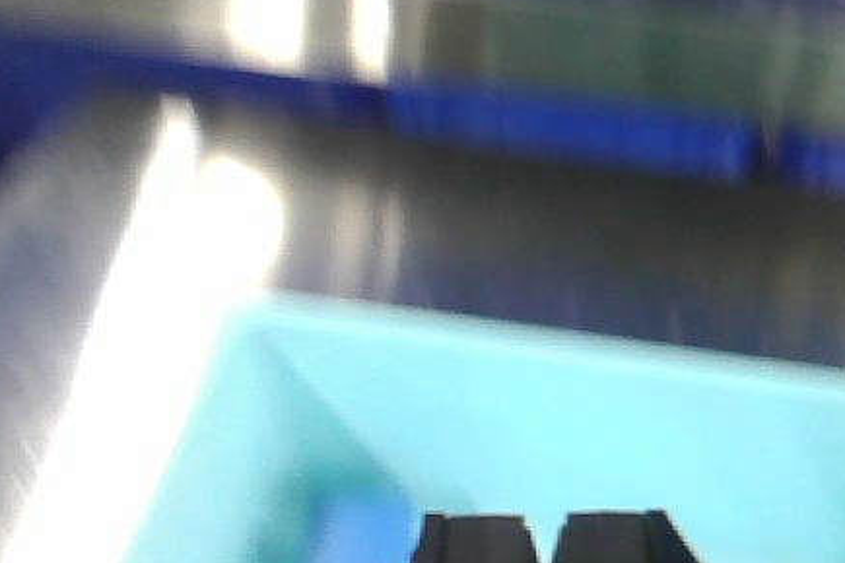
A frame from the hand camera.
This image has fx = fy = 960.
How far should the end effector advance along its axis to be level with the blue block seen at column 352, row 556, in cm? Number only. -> 17
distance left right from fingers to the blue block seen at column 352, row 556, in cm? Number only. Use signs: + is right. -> -6
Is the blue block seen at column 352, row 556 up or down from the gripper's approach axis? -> down
